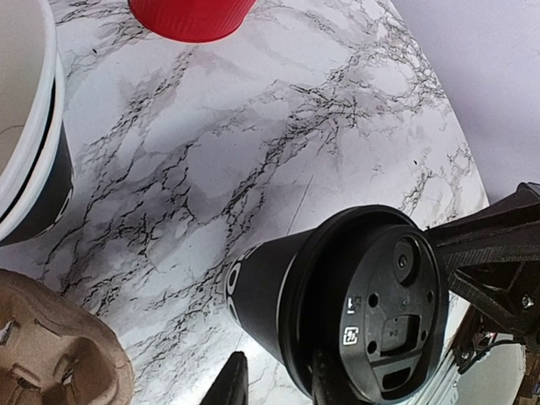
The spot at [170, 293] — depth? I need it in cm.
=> Close to 17.4 cm.
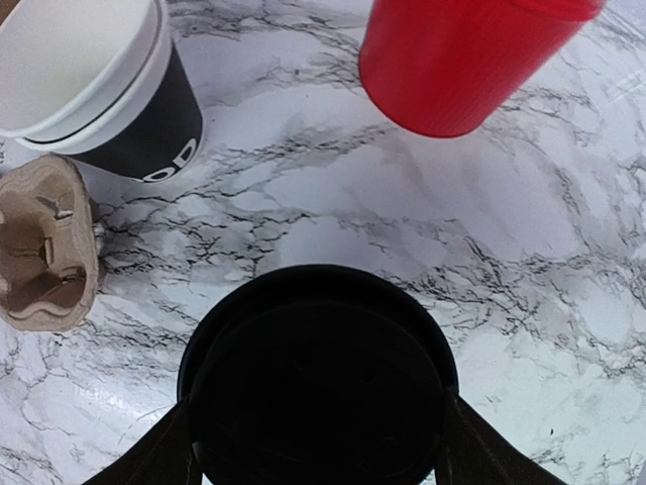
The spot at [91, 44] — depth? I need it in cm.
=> Close to 8.9 cm.
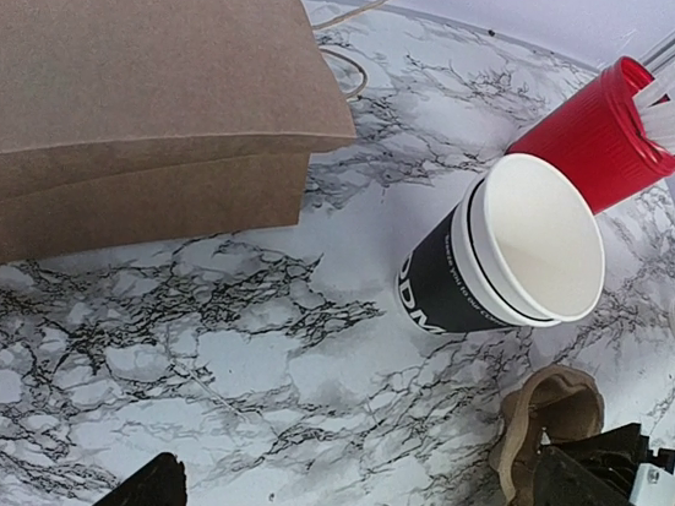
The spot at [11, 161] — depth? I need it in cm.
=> Close to 12.9 cm.
